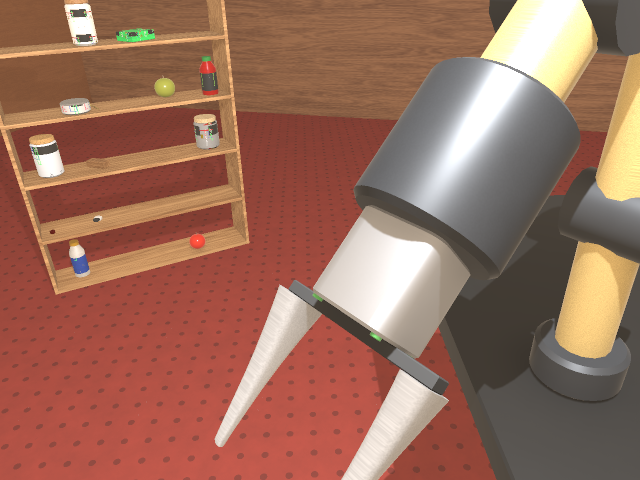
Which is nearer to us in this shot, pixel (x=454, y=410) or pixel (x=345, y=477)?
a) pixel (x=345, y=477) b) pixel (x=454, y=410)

a) pixel (x=345, y=477)

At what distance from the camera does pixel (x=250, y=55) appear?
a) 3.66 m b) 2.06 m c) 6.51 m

a) 3.66 m

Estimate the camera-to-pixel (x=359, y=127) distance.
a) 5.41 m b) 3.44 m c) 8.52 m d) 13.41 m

b) 3.44 m

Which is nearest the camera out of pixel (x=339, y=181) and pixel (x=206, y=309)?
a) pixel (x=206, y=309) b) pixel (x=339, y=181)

a) pixel (x=206, y=309)

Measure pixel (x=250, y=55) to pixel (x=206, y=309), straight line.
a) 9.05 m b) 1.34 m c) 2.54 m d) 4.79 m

c) 2.54 m

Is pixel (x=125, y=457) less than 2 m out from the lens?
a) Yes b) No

a) Yes

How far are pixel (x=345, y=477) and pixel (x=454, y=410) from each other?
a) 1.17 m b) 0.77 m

a) 1.17 m

